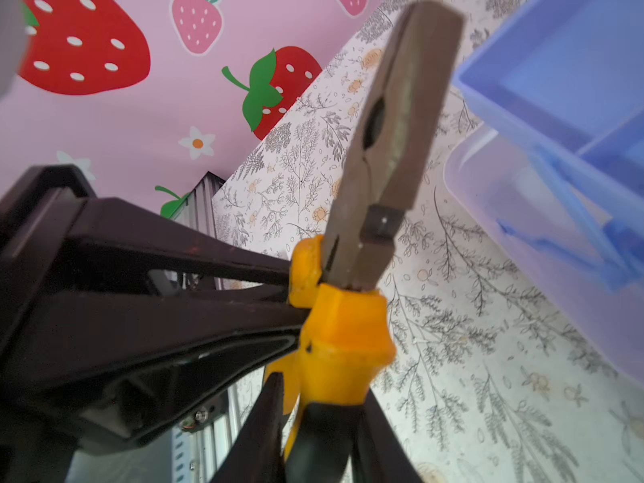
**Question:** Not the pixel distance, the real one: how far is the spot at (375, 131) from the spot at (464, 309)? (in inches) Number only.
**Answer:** 7.5

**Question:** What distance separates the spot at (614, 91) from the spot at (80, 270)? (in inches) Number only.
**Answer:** 7.6

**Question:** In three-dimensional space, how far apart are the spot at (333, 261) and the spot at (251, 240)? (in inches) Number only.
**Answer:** 13.4

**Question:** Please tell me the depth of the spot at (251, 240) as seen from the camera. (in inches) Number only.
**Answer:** 15.7

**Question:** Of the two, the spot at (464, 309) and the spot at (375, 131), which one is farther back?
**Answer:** spot at (464, 309)

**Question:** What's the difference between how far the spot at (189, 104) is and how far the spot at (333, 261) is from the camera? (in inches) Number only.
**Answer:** 14.7

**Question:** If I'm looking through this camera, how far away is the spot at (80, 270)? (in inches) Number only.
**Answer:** 3.2

